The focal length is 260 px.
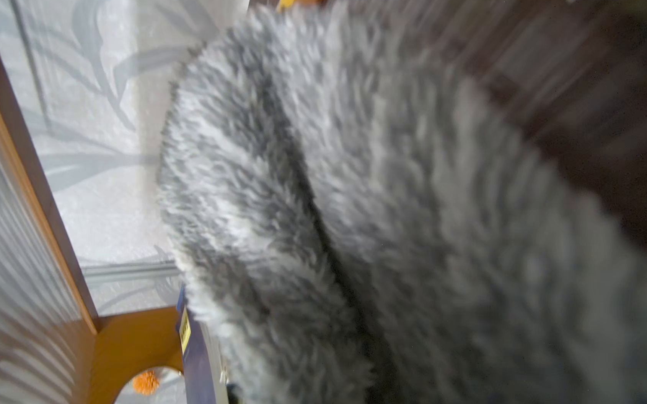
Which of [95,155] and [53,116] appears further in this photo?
[95,155]

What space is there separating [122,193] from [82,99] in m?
0.193

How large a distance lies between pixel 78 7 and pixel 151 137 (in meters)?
0.175

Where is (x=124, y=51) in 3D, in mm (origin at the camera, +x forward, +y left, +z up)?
(324, 257, 182)

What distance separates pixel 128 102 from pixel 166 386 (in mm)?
607

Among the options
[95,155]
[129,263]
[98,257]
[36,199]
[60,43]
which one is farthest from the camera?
[129,263]

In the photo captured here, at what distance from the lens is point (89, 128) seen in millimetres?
381

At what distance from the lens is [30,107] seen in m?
0.335

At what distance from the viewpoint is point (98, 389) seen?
0.300 metres

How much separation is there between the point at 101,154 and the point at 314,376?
1.733 ft

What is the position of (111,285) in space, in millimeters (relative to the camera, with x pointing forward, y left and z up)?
(651, 561, -207)

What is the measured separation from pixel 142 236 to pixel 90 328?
13.82 inches

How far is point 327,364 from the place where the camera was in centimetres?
6.2

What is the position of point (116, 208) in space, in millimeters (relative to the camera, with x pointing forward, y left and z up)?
(515, 430, -12)

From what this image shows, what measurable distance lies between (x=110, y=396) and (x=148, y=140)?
1.143 feet

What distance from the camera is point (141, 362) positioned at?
1.096 ft

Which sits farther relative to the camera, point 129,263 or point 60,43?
point 129,263

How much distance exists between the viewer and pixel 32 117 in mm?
345

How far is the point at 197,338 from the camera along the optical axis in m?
0.243

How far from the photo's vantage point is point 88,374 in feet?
0.946

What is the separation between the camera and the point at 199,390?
0.788 feet

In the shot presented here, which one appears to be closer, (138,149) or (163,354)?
(163,354)

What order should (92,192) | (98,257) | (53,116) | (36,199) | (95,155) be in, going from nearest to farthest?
1. (36,199)
2. (53,116)
3. (95,155)
4. (92,192)
5. (98,257)
